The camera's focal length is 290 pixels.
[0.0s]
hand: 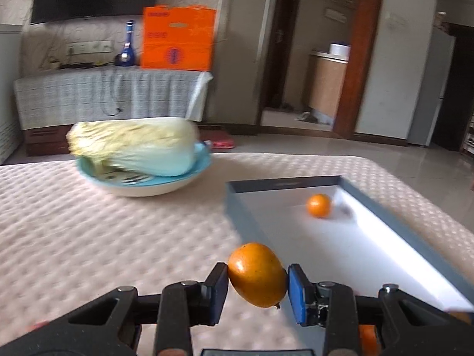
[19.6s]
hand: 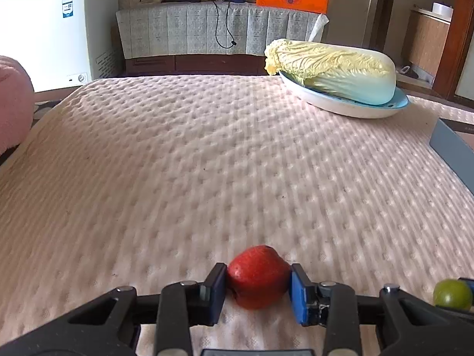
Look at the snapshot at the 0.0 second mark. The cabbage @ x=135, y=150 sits 35.5cm from the camera.
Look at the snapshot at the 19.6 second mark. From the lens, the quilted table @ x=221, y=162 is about 26.1cm away.
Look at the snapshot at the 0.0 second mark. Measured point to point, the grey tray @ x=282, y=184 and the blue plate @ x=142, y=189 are 17.4cm apart.
